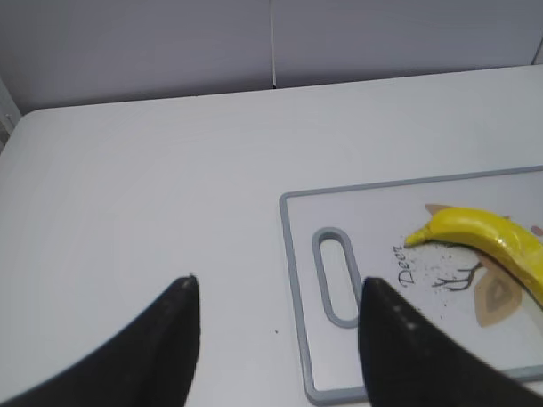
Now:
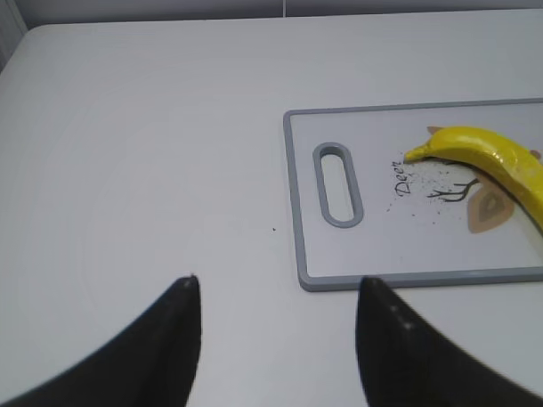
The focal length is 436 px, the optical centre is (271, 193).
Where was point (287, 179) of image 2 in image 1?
[286, 271]
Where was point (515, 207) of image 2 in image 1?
[523, 294]
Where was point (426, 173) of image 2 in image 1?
[429, 258]
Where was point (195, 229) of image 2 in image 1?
hidden
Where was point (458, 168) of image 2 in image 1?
[461, 251]
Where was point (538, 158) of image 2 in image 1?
[540, 235]
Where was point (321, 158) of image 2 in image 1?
[320, 245]
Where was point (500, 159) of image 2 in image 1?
[503, 244]
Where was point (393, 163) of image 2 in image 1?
[394, 248]
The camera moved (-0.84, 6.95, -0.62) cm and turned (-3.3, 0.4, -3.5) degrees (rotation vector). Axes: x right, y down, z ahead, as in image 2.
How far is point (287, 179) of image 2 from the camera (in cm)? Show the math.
Match in image 1: (286, 271)
Lens distortion: small
With the camera's turn undone = (286, 271) rotated by (3.3, -0.4, 3.5) degrees = (279, 246)
Parallax in y = 246 - 179 = 67 px
Pixels from centre = 246 - 193 = 53 px
Depth = (focal length × move down - pixels from centre × move ahead) / parallax = (436 × 6.95 - 53 × (-0.62)) / 67 = (3030.2 - (-32.86)) / 67 = 3063.06 / 67 = 45.7 cm
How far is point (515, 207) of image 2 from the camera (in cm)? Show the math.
Match in image 1: (523, 294)
Lens distortion: small
With the camera's turn undone = (523, 294) rotated by (3.3, -0.4, 3.5) degrees = (510, 282)
Parallax in y = 282 - 207 = 75 px
Pixels from centre = 282 - 193 = 89 px
Depth = (focal length × move down - pixels from centre × move ahead) / parallax = (436 × 6.95 - 89 × (-0.62)) / 75 = (3030.2 - (-55.18)) / 75 = 3085.38 / 75 = 41.1 cm
